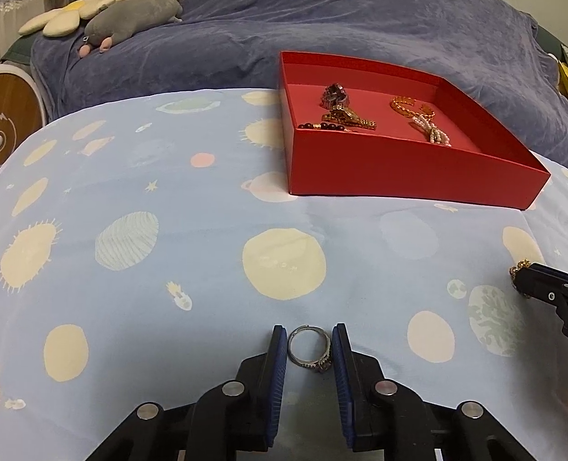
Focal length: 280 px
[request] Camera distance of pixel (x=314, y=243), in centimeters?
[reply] 16.2 centimeters
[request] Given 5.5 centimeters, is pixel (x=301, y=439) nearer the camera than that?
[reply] No
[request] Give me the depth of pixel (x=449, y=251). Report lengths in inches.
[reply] 6.5 inches
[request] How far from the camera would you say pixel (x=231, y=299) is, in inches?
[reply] 5.3 inches
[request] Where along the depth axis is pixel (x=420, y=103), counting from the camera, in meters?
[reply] 0.349 meters
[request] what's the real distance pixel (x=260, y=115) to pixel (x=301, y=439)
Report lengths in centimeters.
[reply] 27.2 centimeters
